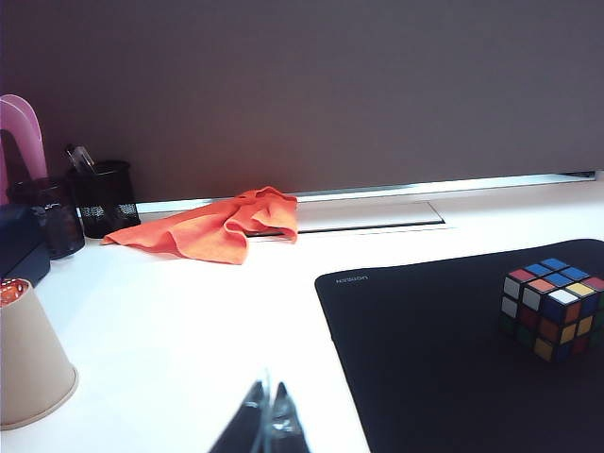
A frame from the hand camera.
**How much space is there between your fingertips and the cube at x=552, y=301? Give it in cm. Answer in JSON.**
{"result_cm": 30.4}

